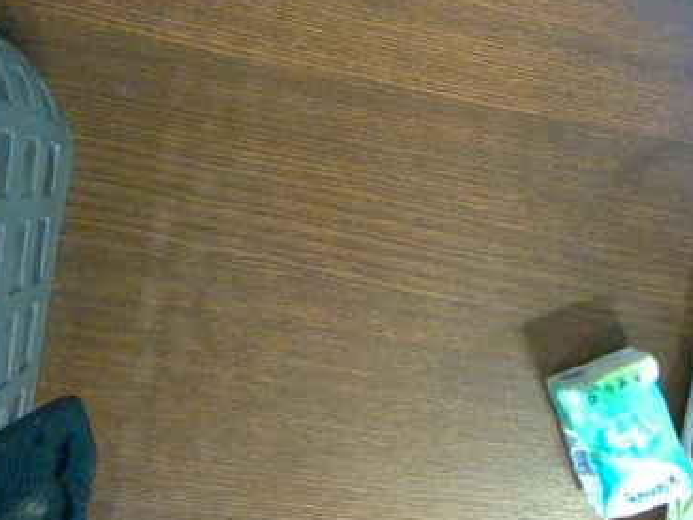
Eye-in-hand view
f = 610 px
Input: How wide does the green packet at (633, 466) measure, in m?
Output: about 0.052 m
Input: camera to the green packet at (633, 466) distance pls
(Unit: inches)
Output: about 11.7 in
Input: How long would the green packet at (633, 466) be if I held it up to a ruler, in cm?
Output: about 7.5 cm
